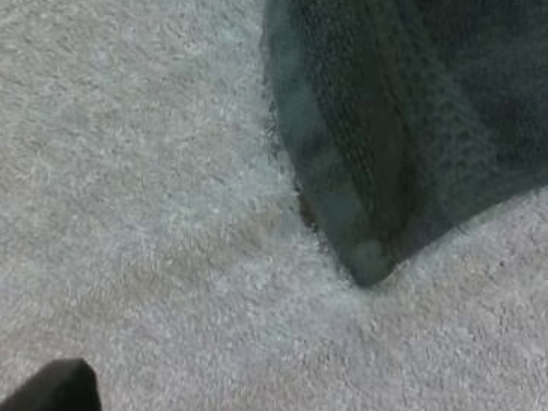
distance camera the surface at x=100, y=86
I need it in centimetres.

31.0 centimetres.

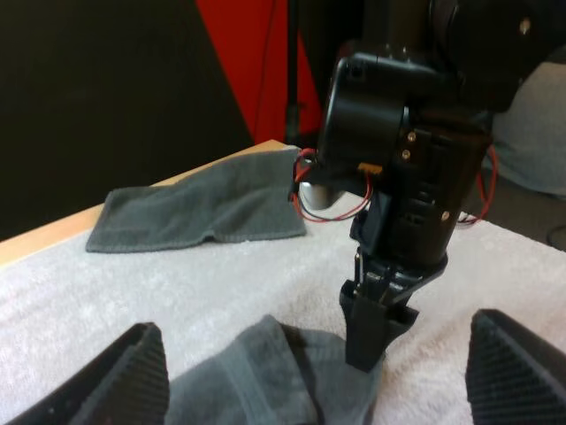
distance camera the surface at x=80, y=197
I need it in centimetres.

123.9 centimetres.

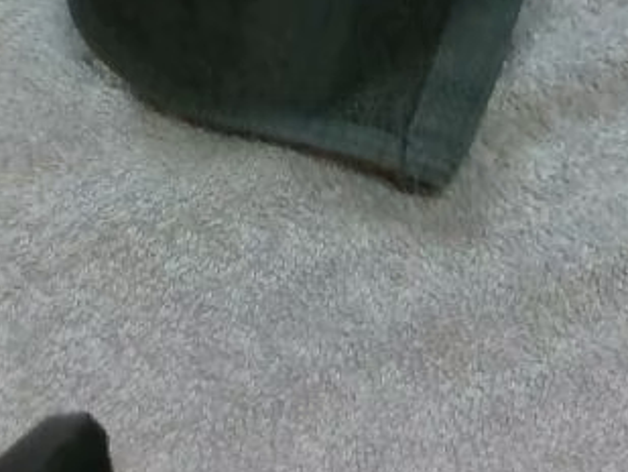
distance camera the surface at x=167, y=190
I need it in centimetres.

31.0 centimetres.

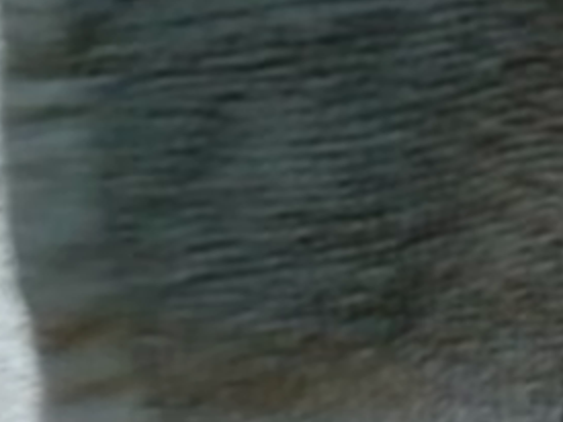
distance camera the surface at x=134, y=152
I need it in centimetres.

15.7 centimetres.

